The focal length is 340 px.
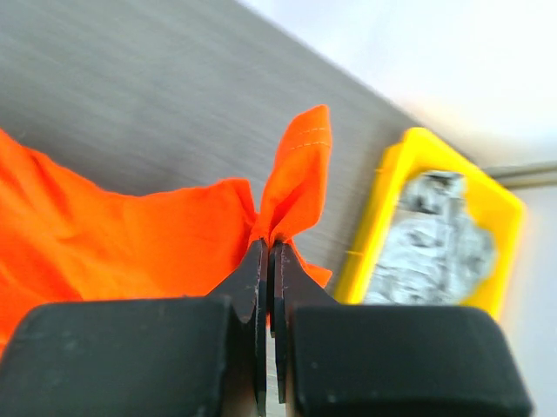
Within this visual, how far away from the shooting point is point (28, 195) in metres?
0.267

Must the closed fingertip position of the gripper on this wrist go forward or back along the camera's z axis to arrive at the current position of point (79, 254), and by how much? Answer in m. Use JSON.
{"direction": "forward", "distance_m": 0.126}

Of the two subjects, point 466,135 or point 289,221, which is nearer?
point 289,221

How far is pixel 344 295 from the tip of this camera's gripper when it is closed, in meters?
0.298

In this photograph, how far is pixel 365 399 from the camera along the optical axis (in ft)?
0.095

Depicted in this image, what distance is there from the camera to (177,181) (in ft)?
1.256

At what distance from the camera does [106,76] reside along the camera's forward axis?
0.359 meters

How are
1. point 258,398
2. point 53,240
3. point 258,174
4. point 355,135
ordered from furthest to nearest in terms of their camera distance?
point 355,135 > point 258,174 > point 53,240 > point 258,398

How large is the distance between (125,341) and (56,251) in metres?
0.290

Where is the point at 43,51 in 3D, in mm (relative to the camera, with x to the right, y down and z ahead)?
(-237, -157, 338)

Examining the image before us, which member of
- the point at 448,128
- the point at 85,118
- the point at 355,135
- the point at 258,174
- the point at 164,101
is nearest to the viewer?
the point at 85,118

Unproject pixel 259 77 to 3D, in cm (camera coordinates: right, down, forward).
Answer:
(-2.5, -16.4, 42.8)

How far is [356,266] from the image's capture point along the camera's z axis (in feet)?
1.400

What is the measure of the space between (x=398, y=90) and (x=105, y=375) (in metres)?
0.518

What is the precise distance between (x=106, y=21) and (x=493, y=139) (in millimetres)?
542

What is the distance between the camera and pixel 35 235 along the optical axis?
0.266 metres

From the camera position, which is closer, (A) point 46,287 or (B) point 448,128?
(A) point 46,287

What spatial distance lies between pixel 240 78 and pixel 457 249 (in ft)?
1.208

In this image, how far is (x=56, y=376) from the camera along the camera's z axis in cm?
3.0

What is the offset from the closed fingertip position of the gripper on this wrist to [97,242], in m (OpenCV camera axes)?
(-0.148, 0.011, 0.130)

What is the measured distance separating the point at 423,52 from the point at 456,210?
0.222 metres

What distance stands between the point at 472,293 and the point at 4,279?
57.0 cm

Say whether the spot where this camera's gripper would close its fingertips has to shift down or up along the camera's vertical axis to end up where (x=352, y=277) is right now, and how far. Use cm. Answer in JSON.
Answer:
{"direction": "down", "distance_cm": 6.8}

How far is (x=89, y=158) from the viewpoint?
34.9cm

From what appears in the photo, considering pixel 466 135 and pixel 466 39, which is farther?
pixel 466 135

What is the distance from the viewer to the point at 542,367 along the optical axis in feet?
1.431

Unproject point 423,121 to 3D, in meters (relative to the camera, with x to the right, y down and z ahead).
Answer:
(0.224, -0.136, 0.529)
